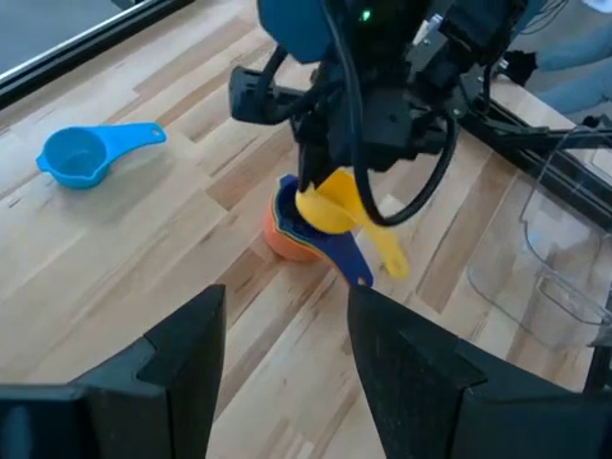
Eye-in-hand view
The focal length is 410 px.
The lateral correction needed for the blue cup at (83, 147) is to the left.
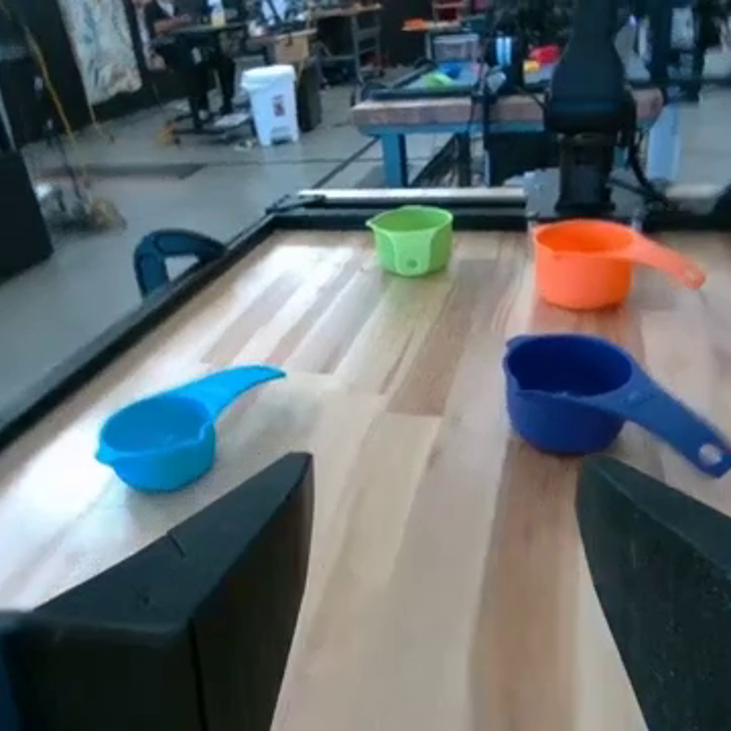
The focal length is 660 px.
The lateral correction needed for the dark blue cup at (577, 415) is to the right.
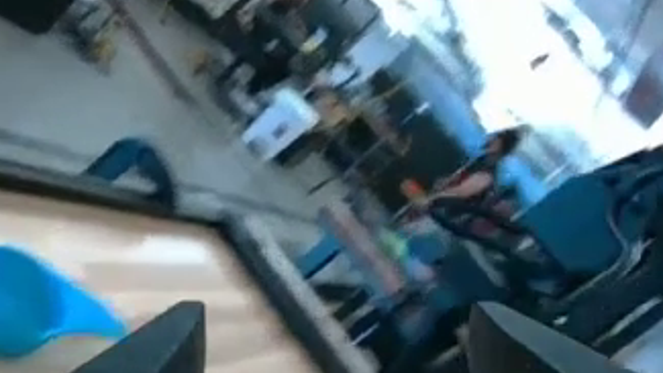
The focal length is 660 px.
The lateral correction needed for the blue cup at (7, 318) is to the left.
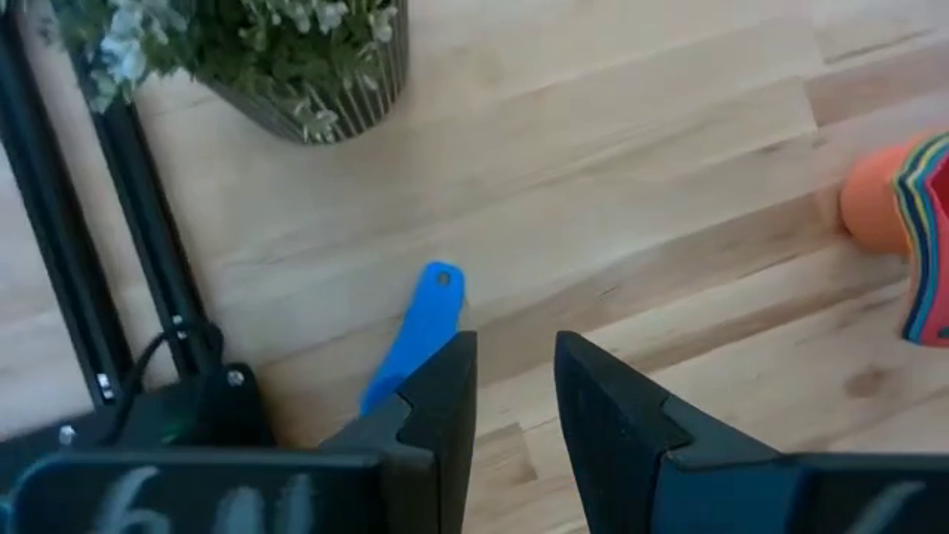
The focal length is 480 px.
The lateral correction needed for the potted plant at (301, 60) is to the left.
